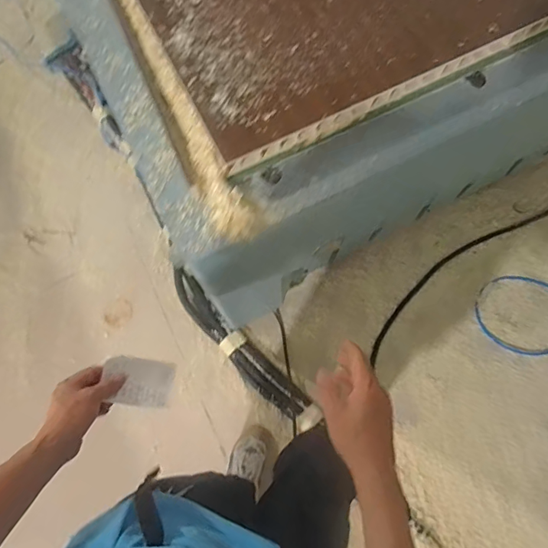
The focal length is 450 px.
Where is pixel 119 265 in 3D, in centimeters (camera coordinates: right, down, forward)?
(-55.0, -3.1, 160.3)

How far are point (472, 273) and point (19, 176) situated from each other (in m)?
1.692

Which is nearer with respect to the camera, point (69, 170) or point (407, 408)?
point (407, 408)

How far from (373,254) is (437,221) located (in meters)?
0.258

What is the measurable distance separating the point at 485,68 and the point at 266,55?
0.429 m

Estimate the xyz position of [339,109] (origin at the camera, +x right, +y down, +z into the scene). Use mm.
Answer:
(116, -292, 798)

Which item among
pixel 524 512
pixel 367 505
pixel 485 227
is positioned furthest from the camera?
pixel 485 227

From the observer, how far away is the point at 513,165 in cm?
131.3

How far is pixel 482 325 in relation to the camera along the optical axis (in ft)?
4.952

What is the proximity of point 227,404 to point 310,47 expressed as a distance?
1074mm

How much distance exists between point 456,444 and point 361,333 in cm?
44.5

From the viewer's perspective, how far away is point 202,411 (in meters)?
1.463

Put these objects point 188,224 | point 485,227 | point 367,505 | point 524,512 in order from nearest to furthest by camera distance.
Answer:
point 367,505 → point 188,224 → point 524,512 → point 485,227

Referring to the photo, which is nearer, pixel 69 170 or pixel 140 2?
pixel 140 2

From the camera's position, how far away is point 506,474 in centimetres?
138.1

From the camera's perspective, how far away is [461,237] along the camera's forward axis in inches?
62.20

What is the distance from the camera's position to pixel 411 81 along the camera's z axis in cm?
81.4

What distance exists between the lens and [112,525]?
53.4 cm

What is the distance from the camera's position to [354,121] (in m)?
0.823

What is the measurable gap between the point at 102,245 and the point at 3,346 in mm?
537

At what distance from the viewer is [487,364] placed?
4.863ft

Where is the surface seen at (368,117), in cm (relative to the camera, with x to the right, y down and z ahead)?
(17.6, -29.0, 83.5)
